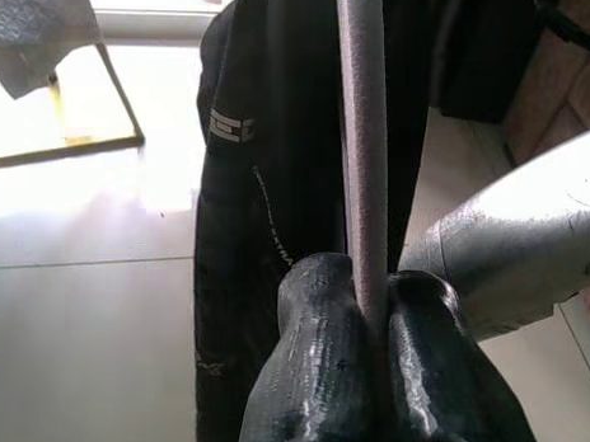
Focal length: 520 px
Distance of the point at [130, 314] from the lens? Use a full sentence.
The point at [130, 314] is at a depth of 92.6 cm.
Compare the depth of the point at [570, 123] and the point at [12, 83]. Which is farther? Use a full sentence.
Between the point at [570, 123] and the point at [12, 83], the object deeper in the scene is the point at [570, 123].
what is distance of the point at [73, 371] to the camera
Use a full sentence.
As far as I can tell, the point at [73, 371] is 86.5 cm from the camera.
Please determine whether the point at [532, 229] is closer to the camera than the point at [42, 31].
yes
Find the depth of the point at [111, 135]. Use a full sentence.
The camera depth at the point at [111, 135] is 115.5 cm.
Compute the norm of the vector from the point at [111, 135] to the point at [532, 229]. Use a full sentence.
The segment joining the point at [111, 135] and the point at [532, 229] has a length of 103.4 cm.
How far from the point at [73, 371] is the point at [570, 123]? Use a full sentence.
The distance from the point at [570, 123] to the point at [73, 371] is 99.7 cm.
